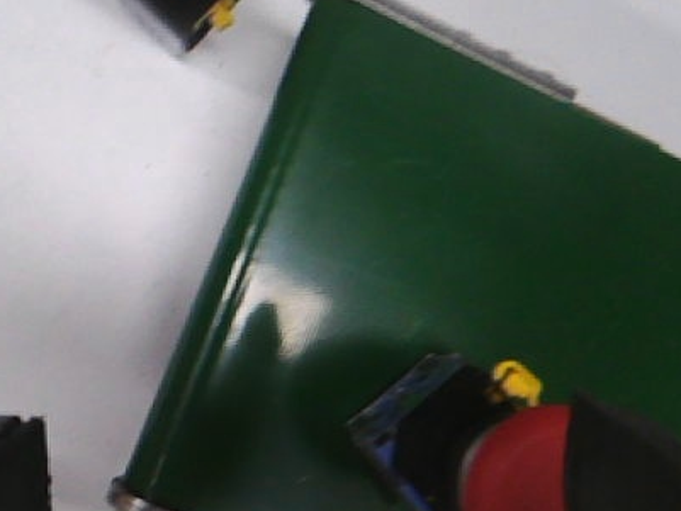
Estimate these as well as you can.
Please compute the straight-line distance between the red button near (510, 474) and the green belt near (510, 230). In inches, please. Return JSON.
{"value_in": 3.9}

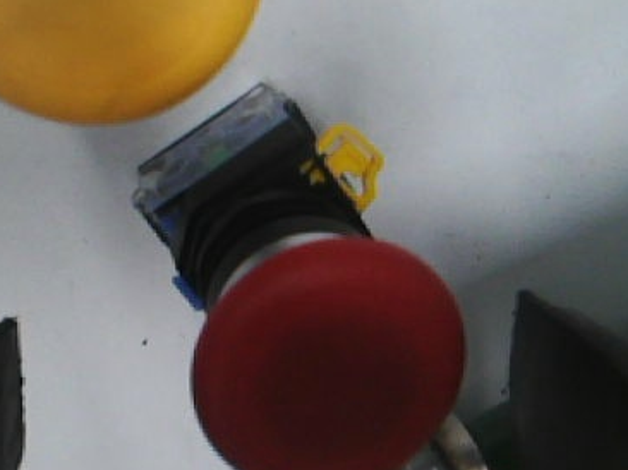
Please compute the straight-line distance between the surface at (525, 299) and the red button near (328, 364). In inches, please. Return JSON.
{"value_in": 1.2}

